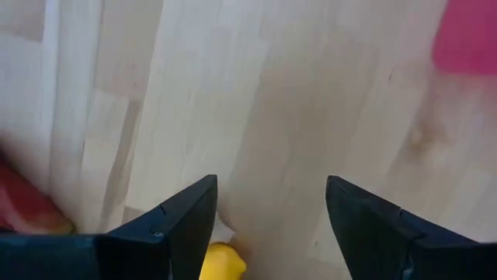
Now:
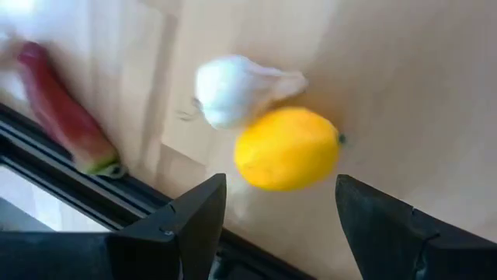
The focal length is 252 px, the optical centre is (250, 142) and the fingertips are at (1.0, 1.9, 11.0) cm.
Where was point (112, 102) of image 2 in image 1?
[72, 177]
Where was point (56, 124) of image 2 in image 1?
[11, 209]
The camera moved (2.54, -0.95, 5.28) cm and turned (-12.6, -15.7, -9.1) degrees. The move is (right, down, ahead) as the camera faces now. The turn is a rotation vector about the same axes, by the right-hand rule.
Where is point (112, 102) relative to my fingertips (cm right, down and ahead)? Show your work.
In image 1: (72, 177)
Lens distortion: small
Corrected for the turn = (72, 177) rotated by (12.6, 15.7, 9.1) degrees = (161, 100)
Shift in x = 161 − 112 = 49 px
Pixels from centre = 161 − 250 = -89 px
Depth = (focal length × move right − pixels from centre × move ahead) / shift = (252 × 2.54 − (-89) × 5.28) / 49 = (640.08 − (-469.92)) / 49 = 1110 / 49 = 22.7 cm
Right of the camera ≈ -12.6 cm
Down from the camera ≈ -3.6 cm
Offset = (right, down, depth) − fingertips = (-12.6, -3.6, 22.7) − (1.0, 1.9, 11.0) = (-13.6, -5.5, 11.7) cm
Between the fingers? no
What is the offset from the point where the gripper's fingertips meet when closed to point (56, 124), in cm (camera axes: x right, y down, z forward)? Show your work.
In image 1: (11, 209)
Lens distortion: small
Corrected for the turn = (11, 209) rotated by (12.6, 15.7, 9.1) degrees = (118, 119)
Shift in x = 118 − 56 = 62 px
Pixels from centre = 118 − 250 = -132 px
Depth = (focal length × move right − pixels from centre × move ahead) / shift = (252 × 2.54 − (-132) × 5.28) / 62 = (640.08 − (-696.96)) / 62 = 1337.04 / 62 = 21.6 cm
Right of the camera ≈ -16.9 cm
Down from the camera ≈ -1.5 cm
Offset = (right, down, depth) − fingertips = (-16.9, -1.5, 21.6) − (1.0, 1.9, 11.0) = (-17.9, -3.4, 10.6) cm
Between the fingers? no
